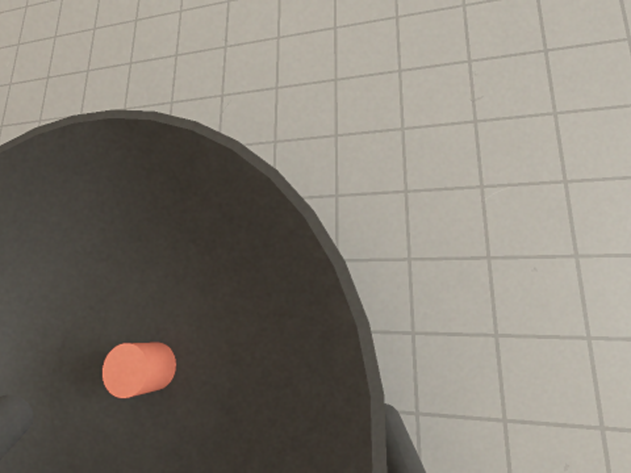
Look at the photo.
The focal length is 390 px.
[request] What's the z-distance of the bowl seen at (103, 276) from the camera?
A. 51 centimeters B. 15 centimeters C. 94 centimeters D. 28 centimeters
[reply] B
[request] What distance separates the cap seen at (138, 368) from the camera?
A. 7 centimeters B. 12 centimeters
[reply] B
[request] Does the camera see the spot at (203, 158) from a shorter distance than the spot at (381, 113)?
A. Yes B. No
[reply] A
[request] Can you measure the cap seen at (138, 368) to the bowl seen at (103, 276)?
A. 10 centimeters B. 21 centimeters C. 5 centimeters D. 42 centimeters
[reply] C
[request] How far off is the spot at (550, 142) from whoever took this picture?
A. 14 centimeters B. 8 centimeters C. 5 centimeters
[reply] A
